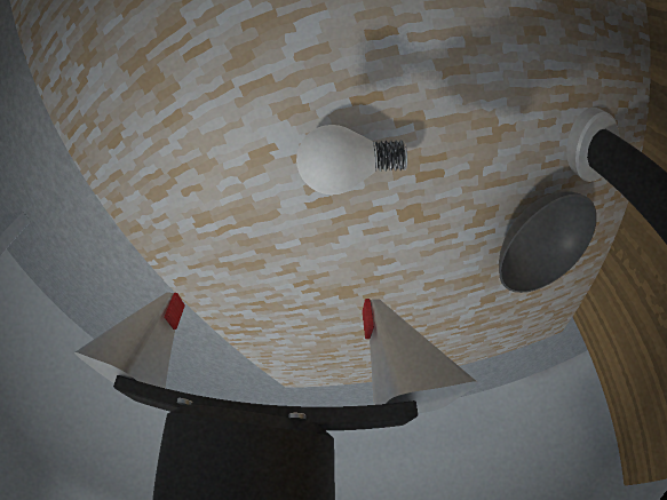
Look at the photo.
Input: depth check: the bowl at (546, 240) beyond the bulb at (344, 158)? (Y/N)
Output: Y
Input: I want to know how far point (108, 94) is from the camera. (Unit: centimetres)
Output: 16.9 centimetres
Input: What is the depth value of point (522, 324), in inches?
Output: 17.6 inches
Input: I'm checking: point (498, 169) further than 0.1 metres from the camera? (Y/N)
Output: Y
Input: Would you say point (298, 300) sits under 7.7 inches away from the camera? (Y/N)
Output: N
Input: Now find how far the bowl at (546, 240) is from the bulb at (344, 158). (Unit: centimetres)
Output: 31.6 centimetres
